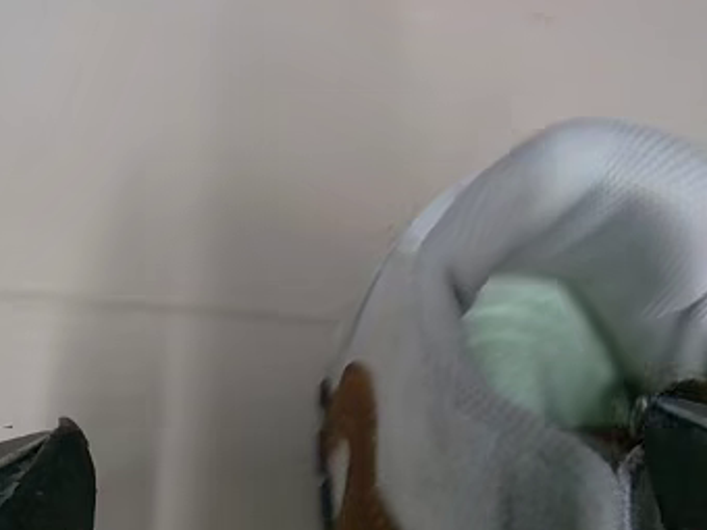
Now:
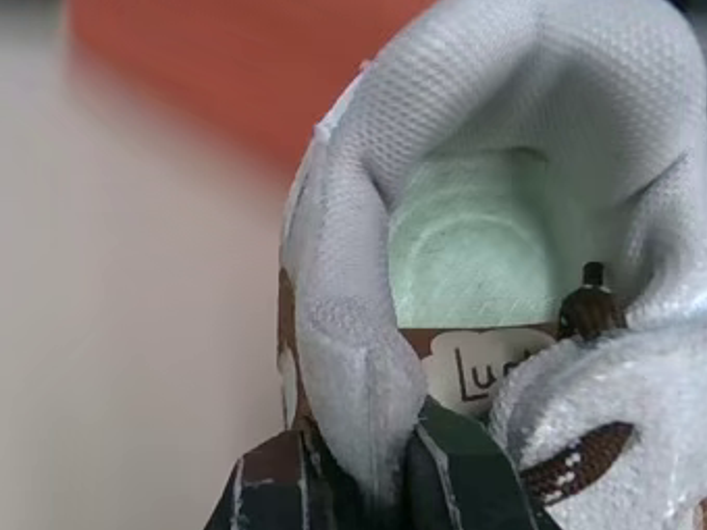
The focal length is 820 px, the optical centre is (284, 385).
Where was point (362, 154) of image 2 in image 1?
moved
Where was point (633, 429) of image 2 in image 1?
moved
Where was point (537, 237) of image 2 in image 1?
moved
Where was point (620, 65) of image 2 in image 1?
moved
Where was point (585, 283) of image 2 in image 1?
on the gripper
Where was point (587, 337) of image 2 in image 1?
on the gripper
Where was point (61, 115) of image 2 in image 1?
out of view
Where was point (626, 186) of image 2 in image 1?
on the gripper
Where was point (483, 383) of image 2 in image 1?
moved
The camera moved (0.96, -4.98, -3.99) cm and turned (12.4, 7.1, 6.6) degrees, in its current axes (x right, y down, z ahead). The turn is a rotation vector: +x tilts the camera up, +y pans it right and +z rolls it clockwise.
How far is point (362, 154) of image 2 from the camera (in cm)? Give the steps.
Match in image 1: it moved, so can't triangulate
Depth ≈ 9.0 cm
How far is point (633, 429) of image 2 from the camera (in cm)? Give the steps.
Match in image 1: it moved, so can't triangulate
Depth ≈ 9.1 cm
